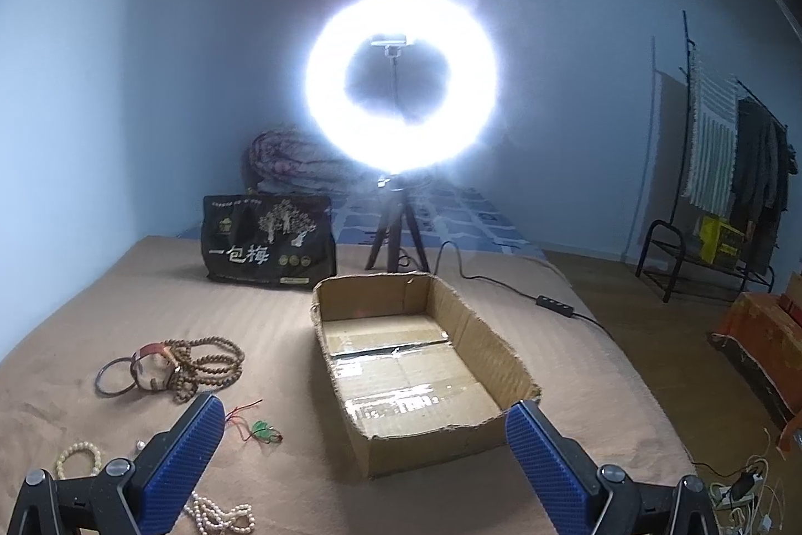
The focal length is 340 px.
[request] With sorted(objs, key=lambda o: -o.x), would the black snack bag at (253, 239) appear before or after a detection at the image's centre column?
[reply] after
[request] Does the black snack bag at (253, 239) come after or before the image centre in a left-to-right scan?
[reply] before
